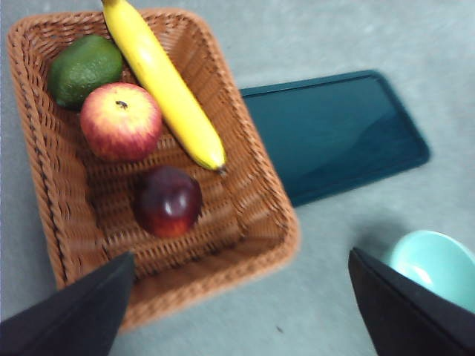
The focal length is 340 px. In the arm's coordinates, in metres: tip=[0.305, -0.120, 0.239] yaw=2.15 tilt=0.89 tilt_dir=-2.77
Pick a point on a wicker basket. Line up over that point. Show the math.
Wicker basket: at (245, 235)
Spot straight below the gripper: (187, 323)
Gap right in the picture: about 0.049 m
Gap up in the picture: about 0.081 m
Picture right, in the arm's axes = (cos(yaw), sin(yaw)) = (cos(2.15), sin(2.15)) = (-0.547, 0.837)
Picture up, in the arm's axes = (-sin(yaw), cos(yaw)) = (-0.837, -0.547)
Move = gap right * picture right + gap up * picture up = 0.049 * (-0.547, 0.837) + 0.081 * (-0.837, -0.547) = (-0.095, -0.003) m
New position = tip + move = (0.305, -0.120) + (-0.095, -0.003) = (0.210, -0.123) m
Length of the move = sqrt((-0.095)^2 + (-0.003)^2) = 0.095 m
Lined up to begin with (within 0.02 m)? 0.095 >= 0.02, so no
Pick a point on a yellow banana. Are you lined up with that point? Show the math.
Yellow banana: at (156, 72)
Spot straight below the gripper: (187, 323)
Gap right in the picture: about -0.055 m
Gap up in the picture: about 0.220 m
Picture right, in the arm's axes = (cos(yaw), sin(yaw)) = (cos(2.15), sin(2.15)) = (-0.547, 0.837)
Picture up, in the arm's axes = (-sin(yaw), cos(yaw)) = (-0.837, -0.547)
Move = gap right * picture right + gap up * picture up = -0.055 * (-0.547, 0.837) + 0.220 * (-0.837, -0.547) = (-0.154, -0.166) m
New position = tip + move = (0.305, -0.120) + (-0.154, -0.166) = (0.151, -0.286) m
Length of the move = sqrt((-0.154)^2 + (-0.166)^2) = 0.226 m
Lined up (within 0.02 m)? 0.226 >= 0.02, so no
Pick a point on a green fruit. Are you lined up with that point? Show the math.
Green fruit: at (90, 64)
Spot straight below the gripper: (187, 323)
Gap right in the picture: about -0.114 m
Gap up in the picture: about 0.212 m
Picture right, in the arm's axes = (cos(yaw), sin(yaw)) = (cos(2.15), sin(2.15)) = (-0.547, 0.837)
Picture up, in the arm's axes = (-sin(yaw), cos(yaw)) = (-0.837, -0.547)
Move = gap right * picture right + gap up * picture up = -0.114 * (-0.547, 0.837) + 0.212 * (-0.837, -0.547) = (-0.115, -0.211) m
New position = tip + move = (0.305, -0.120) + (-0.115, -0.211) = (0.190, -0.331) m
Length of the move = sqrt((-0.115)^2 + (-0.211)^2) = 0.240 m
Lined up (within 0.02 m)? 0.240 >= 0.02, so no
